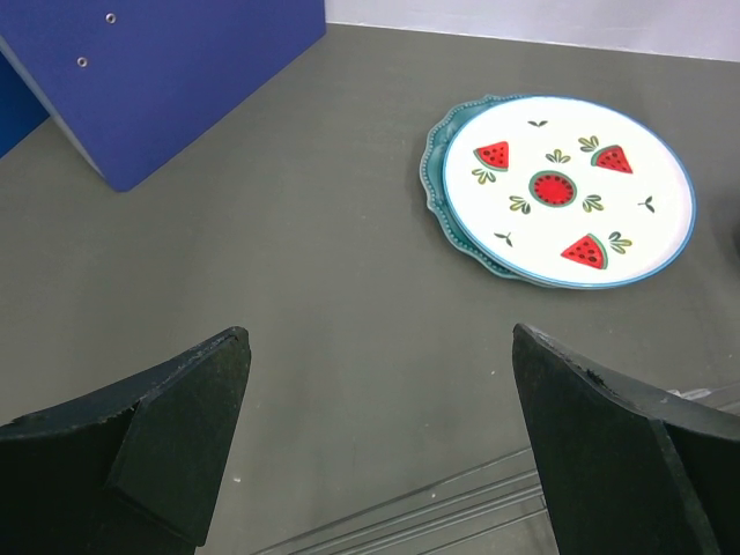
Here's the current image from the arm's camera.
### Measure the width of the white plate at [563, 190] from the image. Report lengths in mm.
The width across the white plate at [563, 190] works out to 202 mm.

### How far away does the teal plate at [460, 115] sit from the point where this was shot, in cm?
Relative to the camera, the teal plate at [460, 115] sits at a depth of 42.1 cm.

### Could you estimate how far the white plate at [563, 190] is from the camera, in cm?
Seen from the camera, the white plate at [563, 190] lies at a depth of 38.6 cm.

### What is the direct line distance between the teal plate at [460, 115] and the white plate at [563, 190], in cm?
The actual distance between the teal plate at [460, 115] and the white plate at [563, 190] is close to 11.8 cm.

